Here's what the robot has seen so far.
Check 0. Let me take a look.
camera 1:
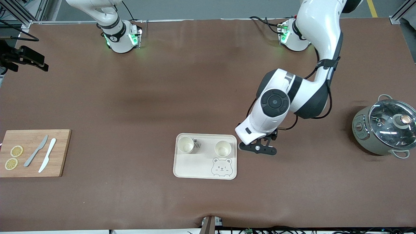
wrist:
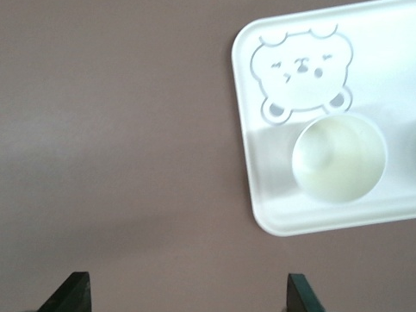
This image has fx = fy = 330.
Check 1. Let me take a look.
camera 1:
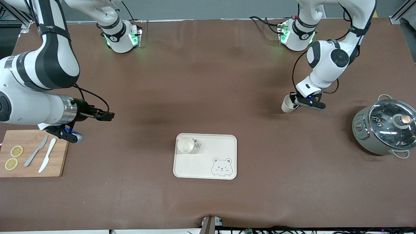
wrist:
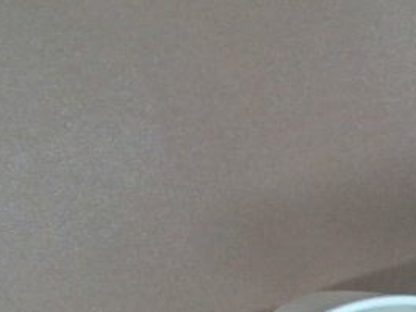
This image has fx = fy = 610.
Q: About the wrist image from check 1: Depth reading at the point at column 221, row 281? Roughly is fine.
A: Roughly 22 cm.
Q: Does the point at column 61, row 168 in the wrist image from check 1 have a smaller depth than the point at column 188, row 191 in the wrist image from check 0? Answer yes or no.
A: Yes.
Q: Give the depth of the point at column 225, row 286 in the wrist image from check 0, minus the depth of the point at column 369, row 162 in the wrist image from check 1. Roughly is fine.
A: 16 cm.
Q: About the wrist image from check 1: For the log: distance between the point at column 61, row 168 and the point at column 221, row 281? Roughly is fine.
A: Roughly 7 cm.
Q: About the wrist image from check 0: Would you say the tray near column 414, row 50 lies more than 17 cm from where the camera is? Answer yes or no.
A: Yes.
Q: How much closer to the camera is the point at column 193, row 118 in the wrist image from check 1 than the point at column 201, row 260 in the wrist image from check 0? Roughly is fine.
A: 15 cm.
